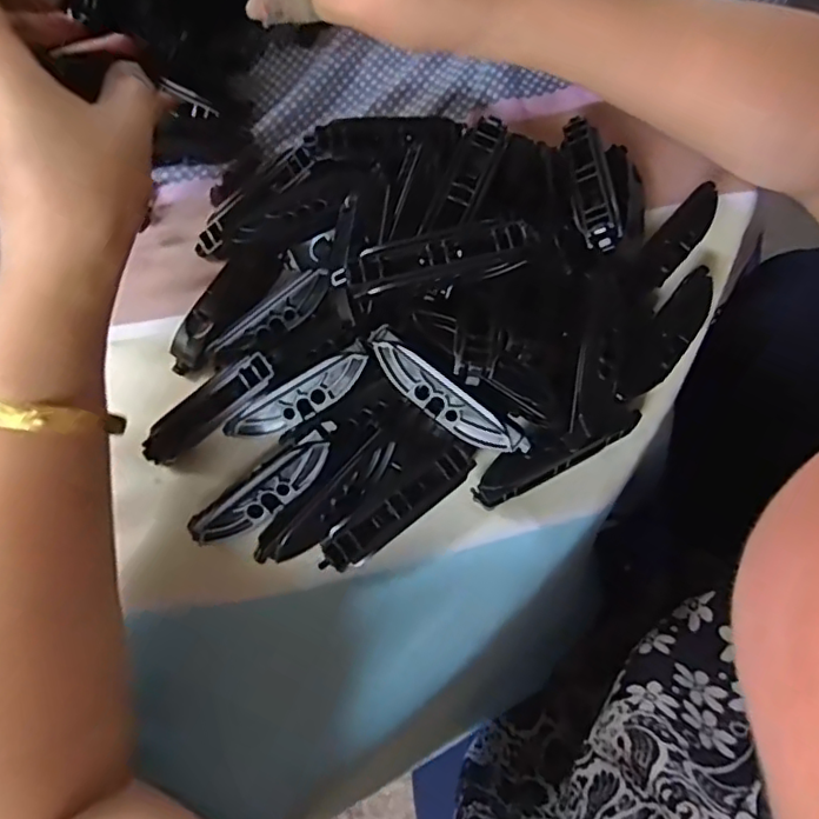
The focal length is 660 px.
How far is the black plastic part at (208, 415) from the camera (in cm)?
29.8
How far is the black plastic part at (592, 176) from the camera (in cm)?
30.9
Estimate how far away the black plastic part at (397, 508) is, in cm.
28.7
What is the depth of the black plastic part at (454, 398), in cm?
28.1
